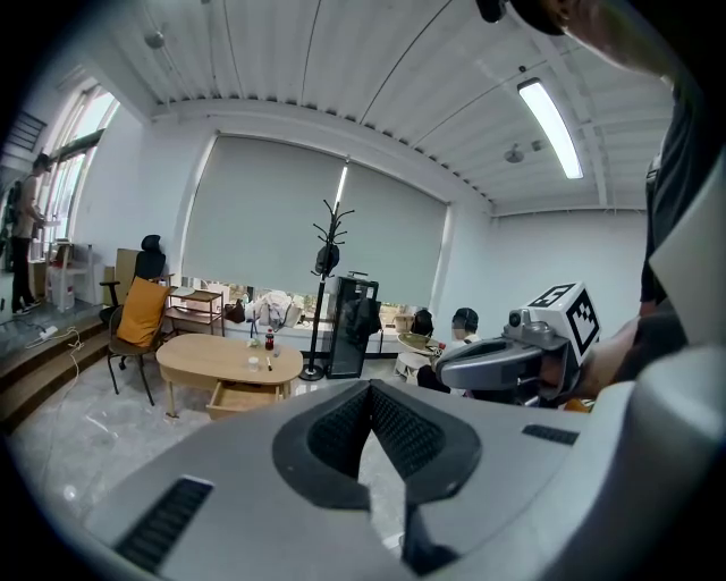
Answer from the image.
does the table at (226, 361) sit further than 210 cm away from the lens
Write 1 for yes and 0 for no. 0
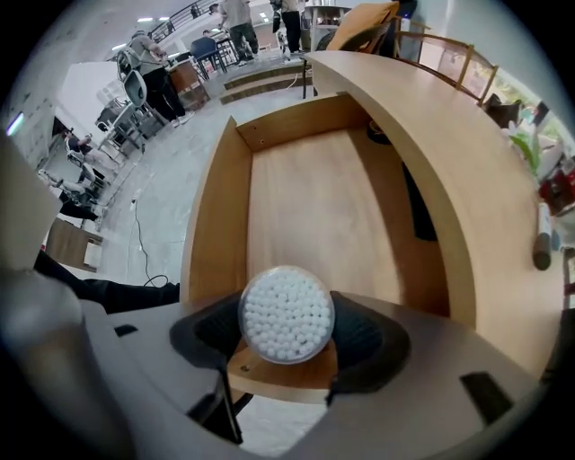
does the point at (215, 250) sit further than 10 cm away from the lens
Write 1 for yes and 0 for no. 1
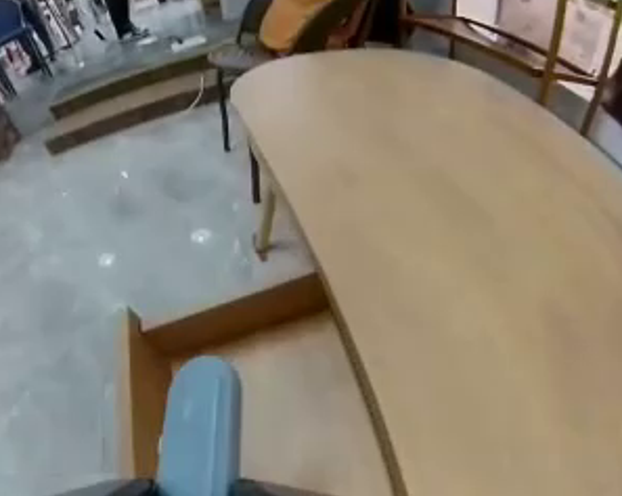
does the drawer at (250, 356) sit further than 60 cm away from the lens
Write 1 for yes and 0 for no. 0
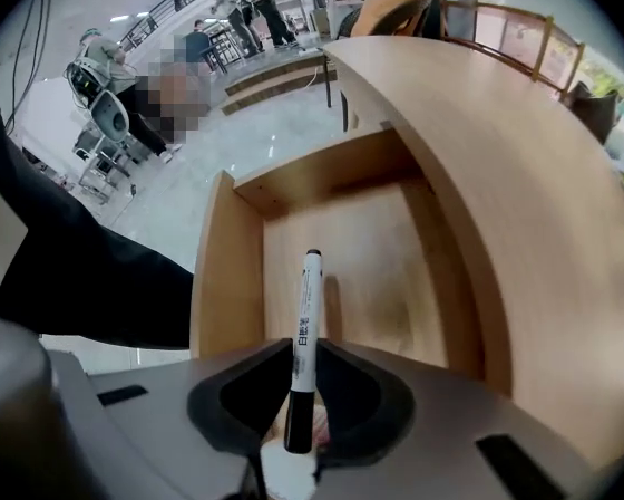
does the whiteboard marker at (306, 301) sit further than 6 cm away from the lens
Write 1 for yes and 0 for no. 1
